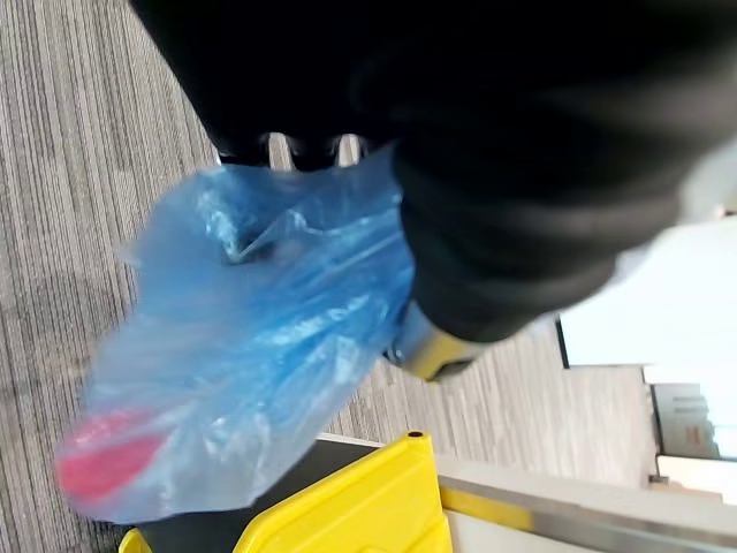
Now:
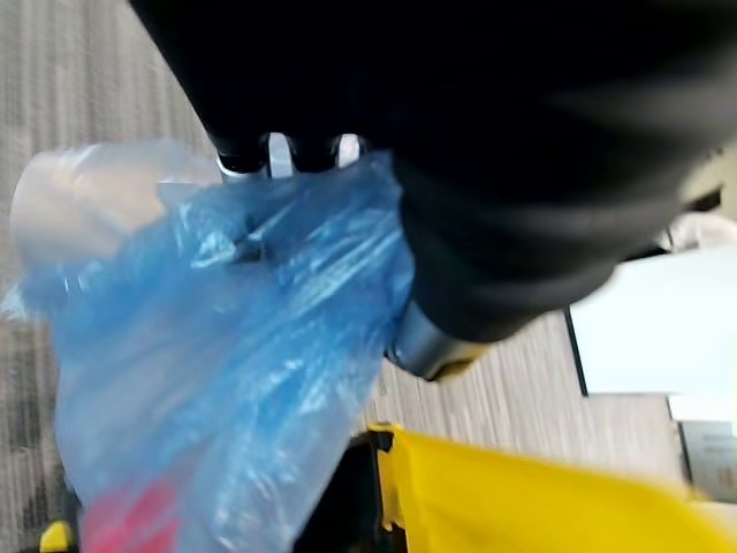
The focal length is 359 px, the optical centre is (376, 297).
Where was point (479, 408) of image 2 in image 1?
[473, 387]
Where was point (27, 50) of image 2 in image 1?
[49, 78]
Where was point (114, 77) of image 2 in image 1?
[134, 99]
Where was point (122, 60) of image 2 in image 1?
[139, 80]
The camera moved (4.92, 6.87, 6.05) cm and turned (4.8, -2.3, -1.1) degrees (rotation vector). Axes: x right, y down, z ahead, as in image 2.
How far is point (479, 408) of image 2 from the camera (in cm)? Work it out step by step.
In image 1: (473, 387)
Lens distortion: small
Corrected for the turn = (473, 387) rotated by (-4.8, 2.3, 1.1) degrees = (489, 423)
Disparity in y = 423 - 408 = 15 px
Pixels from centre = 423 - 297 = 126 px
Depth = (focal length · move down - pixels from centre · move ahead) / disparity = (359 · 6.87 - 126 · 6.05) / 15 = (2466.33 - 762.3) / 15 = 1704.03 / 15 = 113.6 cm
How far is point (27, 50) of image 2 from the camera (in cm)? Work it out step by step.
In image 1: (49, 78)
Lens distortion: too large to triangulate
Depth by eye ≈ 49.8 cm
